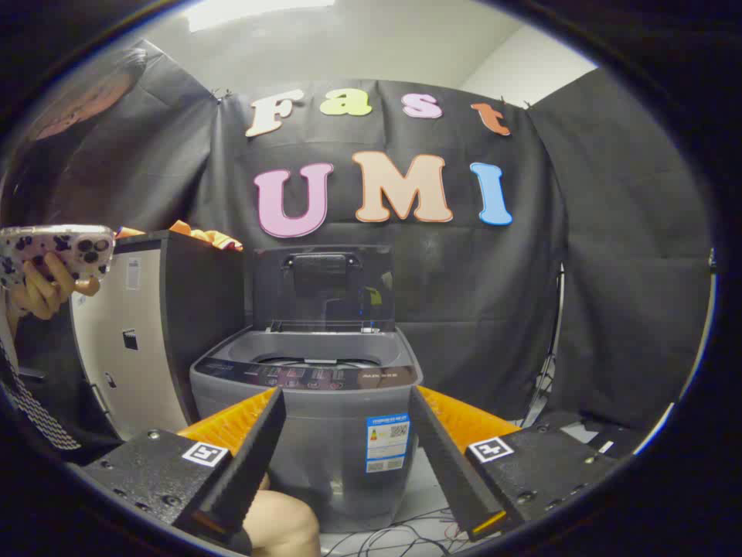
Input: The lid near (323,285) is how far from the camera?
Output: About 59.0 centimetres
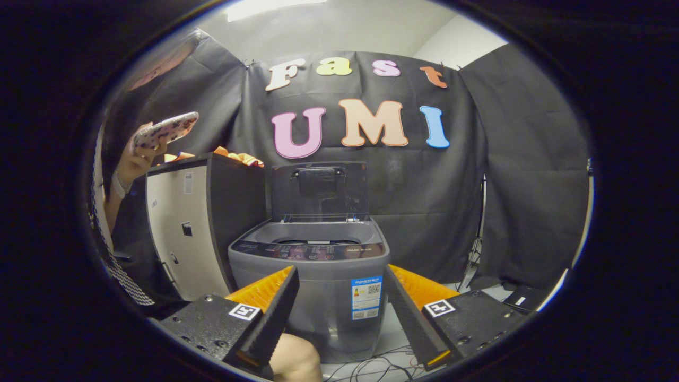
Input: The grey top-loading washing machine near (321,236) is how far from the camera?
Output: About 56.5 centimetres
